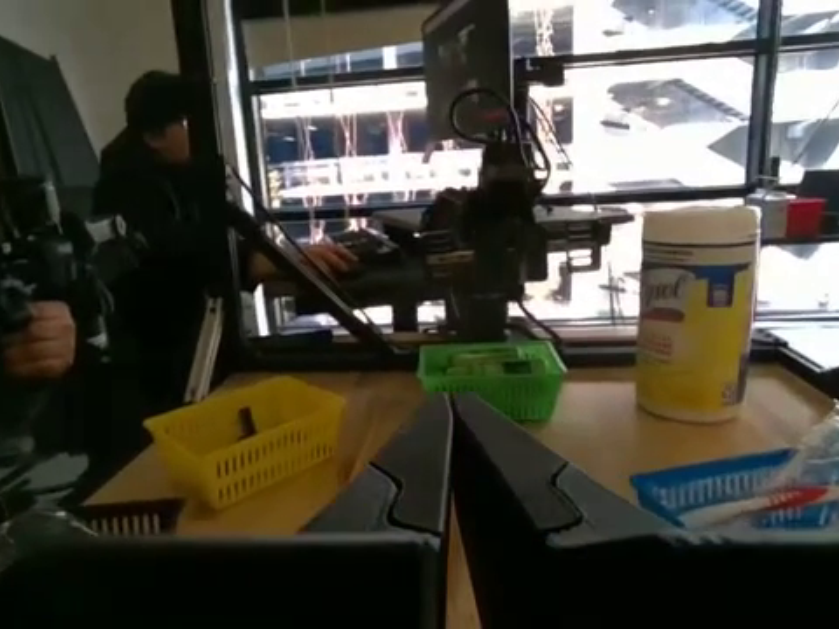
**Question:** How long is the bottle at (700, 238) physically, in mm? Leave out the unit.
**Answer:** 206

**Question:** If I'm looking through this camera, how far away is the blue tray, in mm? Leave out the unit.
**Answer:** 369

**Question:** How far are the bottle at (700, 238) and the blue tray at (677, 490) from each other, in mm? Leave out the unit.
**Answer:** 259

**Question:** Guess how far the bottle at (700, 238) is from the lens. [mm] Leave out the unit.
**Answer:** 523

